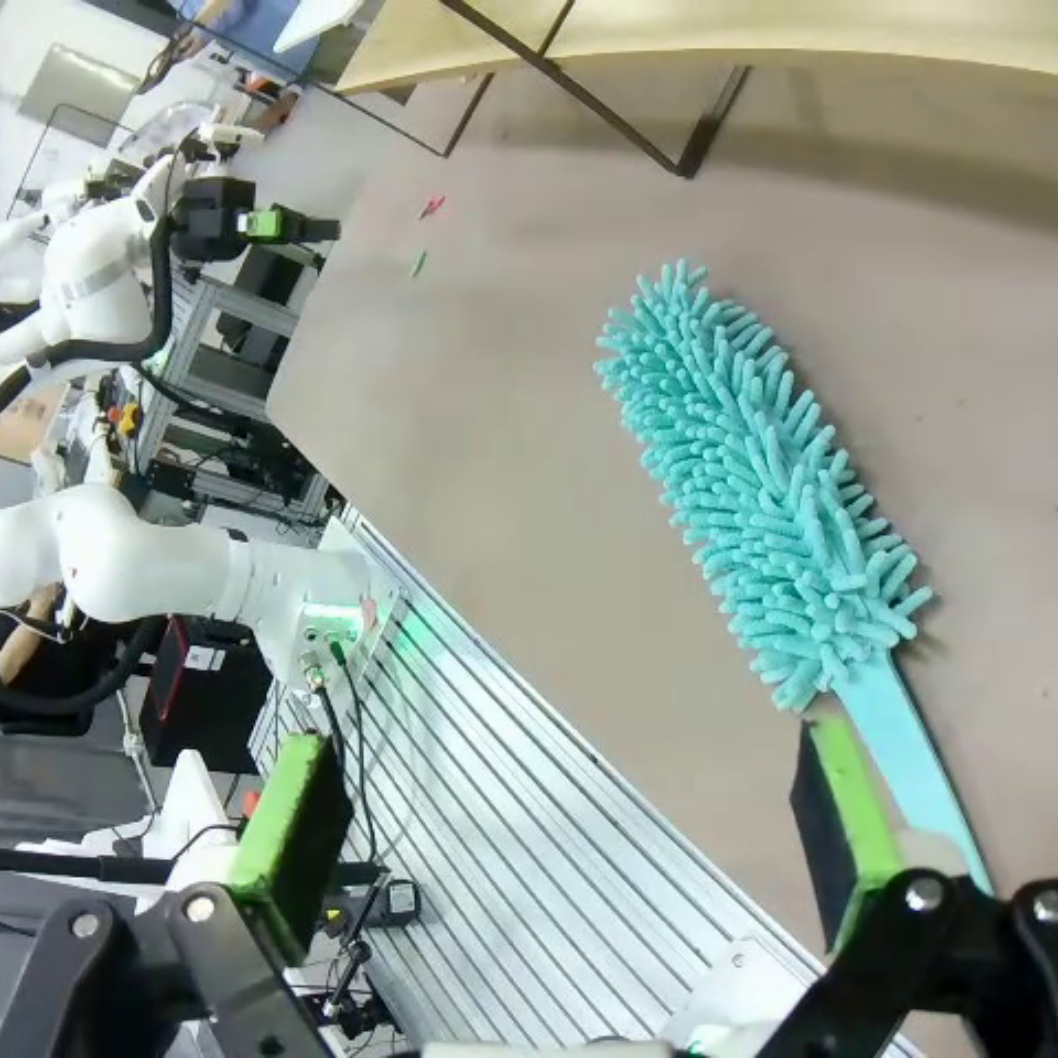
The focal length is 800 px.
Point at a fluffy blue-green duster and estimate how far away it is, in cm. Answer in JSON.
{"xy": [807, 571], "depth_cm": 39.6}
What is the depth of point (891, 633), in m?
0.364
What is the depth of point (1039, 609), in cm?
33.0
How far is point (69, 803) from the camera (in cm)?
350.7
